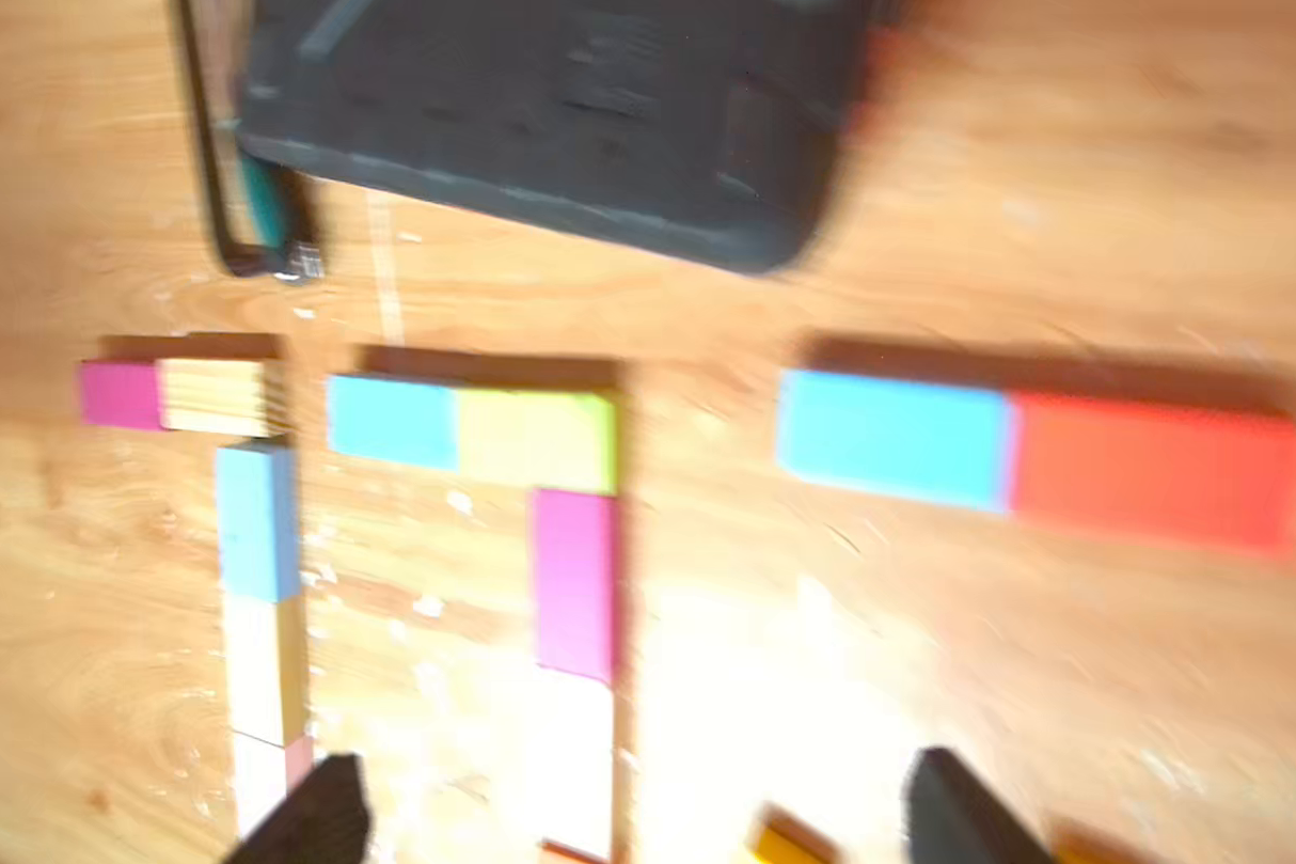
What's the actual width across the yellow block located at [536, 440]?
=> 1.2 inches
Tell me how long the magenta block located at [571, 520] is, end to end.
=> 2.3 inches
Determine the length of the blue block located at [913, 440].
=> 2.4 inches
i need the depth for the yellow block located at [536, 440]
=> 9.6 inches
